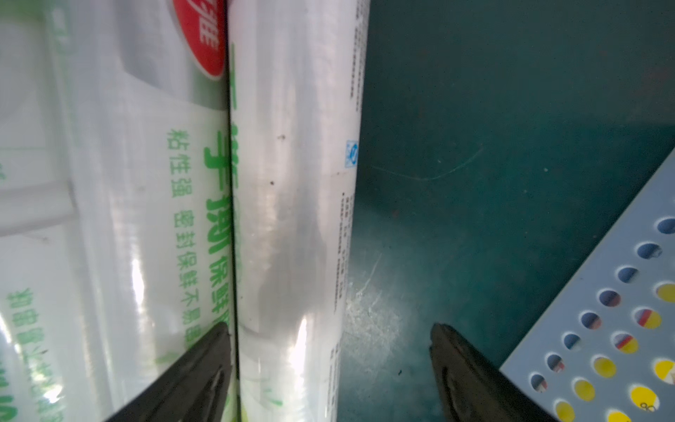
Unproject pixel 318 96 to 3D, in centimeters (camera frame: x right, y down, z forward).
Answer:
(-0.5, -3.1, 7.0)

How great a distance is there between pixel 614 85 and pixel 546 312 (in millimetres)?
125

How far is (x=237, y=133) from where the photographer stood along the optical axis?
76mm

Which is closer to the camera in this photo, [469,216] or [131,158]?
[131,158]

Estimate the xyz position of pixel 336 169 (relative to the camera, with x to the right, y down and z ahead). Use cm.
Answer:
(0.0, -1.2, 7.8)

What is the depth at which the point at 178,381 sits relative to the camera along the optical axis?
66mm

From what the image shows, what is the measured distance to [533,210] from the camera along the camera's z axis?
0.135 meters

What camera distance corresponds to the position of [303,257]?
3.20 inches

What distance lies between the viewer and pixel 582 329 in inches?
5.05

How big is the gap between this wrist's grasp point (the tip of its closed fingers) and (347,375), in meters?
0.076

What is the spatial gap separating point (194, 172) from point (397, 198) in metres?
0.094

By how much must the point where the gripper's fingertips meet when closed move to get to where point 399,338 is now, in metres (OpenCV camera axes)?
(0.040, 0.027, 0.053)

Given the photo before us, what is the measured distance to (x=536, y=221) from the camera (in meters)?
0.137

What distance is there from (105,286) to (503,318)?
0.671 feet

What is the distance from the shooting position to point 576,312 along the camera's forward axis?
134mm

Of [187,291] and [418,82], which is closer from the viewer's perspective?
[187,291]

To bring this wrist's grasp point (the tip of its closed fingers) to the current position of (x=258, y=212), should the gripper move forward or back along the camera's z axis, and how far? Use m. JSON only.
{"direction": "back", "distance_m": 0.017}

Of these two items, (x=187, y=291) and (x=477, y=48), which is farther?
(x=477, y=48)

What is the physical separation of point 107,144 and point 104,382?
89 millimetres

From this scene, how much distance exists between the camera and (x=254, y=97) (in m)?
0.071

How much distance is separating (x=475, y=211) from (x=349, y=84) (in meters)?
0.102

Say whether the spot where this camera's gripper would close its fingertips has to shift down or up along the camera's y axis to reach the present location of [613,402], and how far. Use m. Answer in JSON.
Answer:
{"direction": "down", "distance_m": 0.032}

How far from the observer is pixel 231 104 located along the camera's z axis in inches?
3.04

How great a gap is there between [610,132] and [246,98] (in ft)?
0.610

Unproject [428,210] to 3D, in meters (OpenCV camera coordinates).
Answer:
(0.051, 0.002, 0.130)
